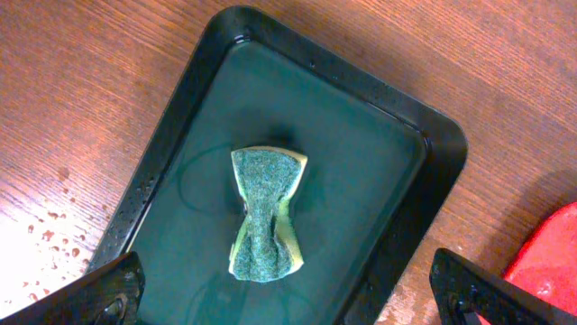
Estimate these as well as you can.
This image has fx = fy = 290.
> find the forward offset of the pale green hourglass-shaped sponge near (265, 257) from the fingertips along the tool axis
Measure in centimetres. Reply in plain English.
Only counting the approach direction, the pale green hourglass-shaped sponge near (265, 257) is forward of the fingertip plane by 8.5 centimetres.
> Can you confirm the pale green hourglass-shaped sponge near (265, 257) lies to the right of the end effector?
no
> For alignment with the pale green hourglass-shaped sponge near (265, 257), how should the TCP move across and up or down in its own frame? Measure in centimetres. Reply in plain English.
To center the pale green hourglass-shaped sponge near (265, 257) on the tool axis, the gripper moves 1.6 centimetres left and 7.8 centimetres down.
